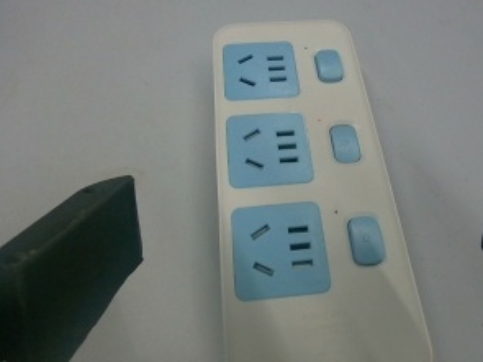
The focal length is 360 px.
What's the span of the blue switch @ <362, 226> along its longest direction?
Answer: Approx. 1.8 cm.
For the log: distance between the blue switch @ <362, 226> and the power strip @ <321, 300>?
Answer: Approx. 3.1 cm.
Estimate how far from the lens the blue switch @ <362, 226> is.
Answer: Approx. 13.3 cm.
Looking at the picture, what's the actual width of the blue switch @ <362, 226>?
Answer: Approx. 1.2 cm.
